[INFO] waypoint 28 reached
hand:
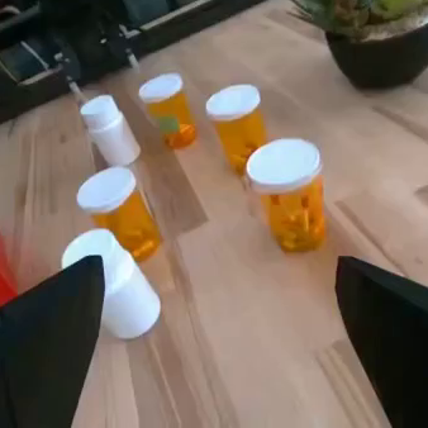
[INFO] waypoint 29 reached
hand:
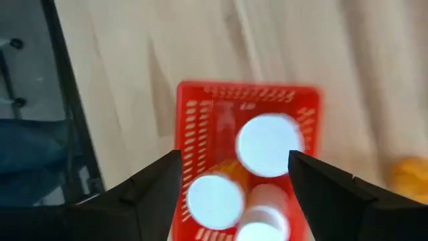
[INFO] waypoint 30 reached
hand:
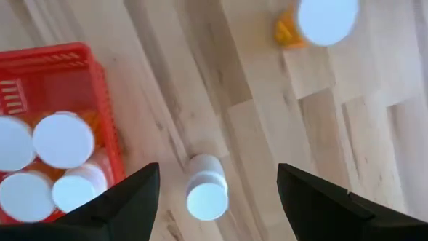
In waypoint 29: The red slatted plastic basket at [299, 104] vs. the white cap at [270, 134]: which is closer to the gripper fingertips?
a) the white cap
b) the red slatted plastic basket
a
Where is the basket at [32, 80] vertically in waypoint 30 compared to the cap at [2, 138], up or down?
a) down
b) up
b
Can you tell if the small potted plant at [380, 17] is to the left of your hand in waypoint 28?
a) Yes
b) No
b
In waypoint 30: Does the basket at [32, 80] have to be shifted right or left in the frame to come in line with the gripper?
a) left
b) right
b
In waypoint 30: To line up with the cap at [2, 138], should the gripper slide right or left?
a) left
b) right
a
